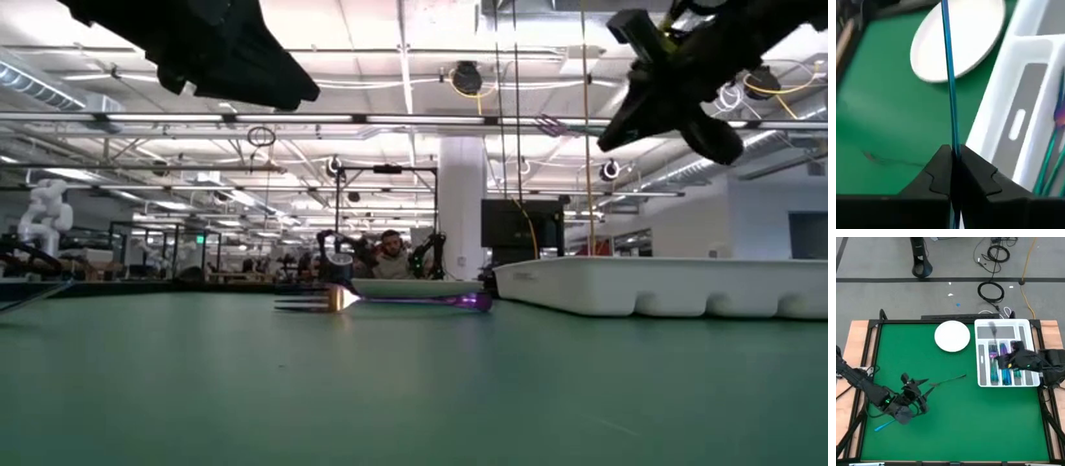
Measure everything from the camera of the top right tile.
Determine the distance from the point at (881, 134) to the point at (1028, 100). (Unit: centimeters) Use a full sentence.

Measured point to point, the point at (881, 134) and the point at (1028, 100) are 29.3 cm apart.

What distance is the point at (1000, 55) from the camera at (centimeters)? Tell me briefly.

The point at (1000, 55) sits 26.9 cm from the camera.

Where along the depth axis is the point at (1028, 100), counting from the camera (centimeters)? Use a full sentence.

From the lens, the point at (1028, 100) is about 27.7 cm away.

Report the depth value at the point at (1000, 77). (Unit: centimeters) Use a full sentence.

Looking through the camera, the point at (1000, 77) is about 26.4 cm away.

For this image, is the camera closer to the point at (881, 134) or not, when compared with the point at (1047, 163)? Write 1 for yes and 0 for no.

0

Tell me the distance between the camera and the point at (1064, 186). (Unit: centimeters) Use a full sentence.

The picture puts the point at (1064, 186) at a depth of 22.1 cm.

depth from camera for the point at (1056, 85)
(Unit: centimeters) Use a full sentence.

The camera sees the point at (1056, 85) at a depth of 24.3 cm.

